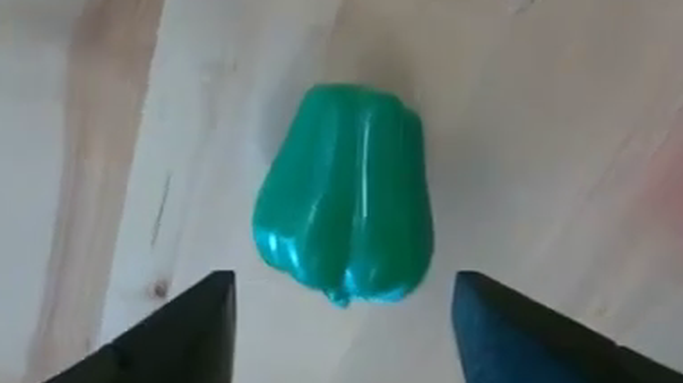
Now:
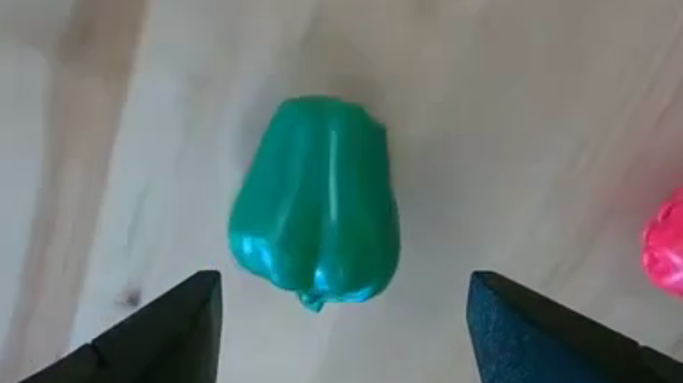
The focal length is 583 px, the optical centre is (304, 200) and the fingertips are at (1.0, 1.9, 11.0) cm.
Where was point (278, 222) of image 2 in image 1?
[306, 218]
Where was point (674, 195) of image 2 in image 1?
out of view
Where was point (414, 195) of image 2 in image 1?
[449, 185]
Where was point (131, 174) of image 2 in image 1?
[154, 165]
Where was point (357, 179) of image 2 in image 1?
[389, 175]
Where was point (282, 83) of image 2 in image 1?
[310, 67]
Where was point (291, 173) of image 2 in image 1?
[319, 168]
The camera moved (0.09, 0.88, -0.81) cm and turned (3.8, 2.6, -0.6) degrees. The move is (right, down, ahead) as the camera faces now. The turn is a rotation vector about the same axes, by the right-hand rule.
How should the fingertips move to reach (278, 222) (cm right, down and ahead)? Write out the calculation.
Match in image 1: (306, 218)
Lens distortion: small
Without the rotation = (306, 218) rotated by (-3.8, -2.6, 0.6) degrees = (279, 257)
Shift in y = 257 - 222 = 35 px
Pixels from centre = 257 - 200 = 57 px
Depth = (focal length * move down - pixels from centre * move ahead) / shift = (583 * 0.88 - 57 * (-0.81)) / 35 = (513.04 - (-46.17)) / 35 = 559.21 / 35 = 16.0 cm
Right of the camera = (x - centre x) * depth / focal length = (278 - 304) * 16.0 / 583 = -0.7 cm
Down from the camera = (y - centre y) * depth / focal length = (222 - 200) * 16.0 / 583 = 0.6 cm
From the fingertips = (right, down, depth) - fingertips = (-0.7, 0.6, 16.0) - (1.0, 1.9, 11.0) = (-1.7, -1.3, 5.0) cm
Would the fingertips close on that exact spot? no
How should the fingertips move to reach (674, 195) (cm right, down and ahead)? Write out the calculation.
Match in image 1: out of view, so can't triangulate
Estimated depth ~ 17.5 cm
Right of the camera ~ 11.3 cm
Down from the camera ~ -0.1 cm
From the fingertips = (right, down, depth) - fingertips = (11.3, -0.1, 17.5) - (1.0, 1.9, 11.0) = (10.3, -2.0, 6.5) cm
Would the fingertips close on that exact spot? no
